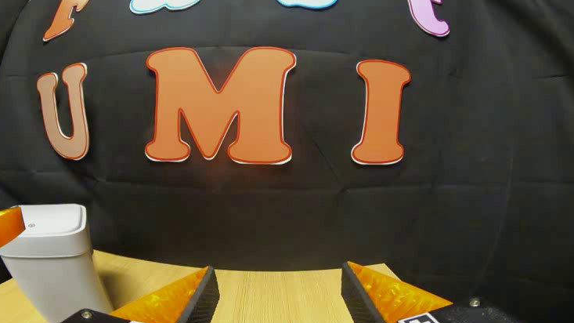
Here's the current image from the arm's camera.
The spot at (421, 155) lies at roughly 767 millimetres from the camera.
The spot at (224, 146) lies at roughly 669 millimetres from the camera.
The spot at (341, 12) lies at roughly 638 millimetres from the camera.
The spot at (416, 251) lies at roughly 846 millimetres from the camera.
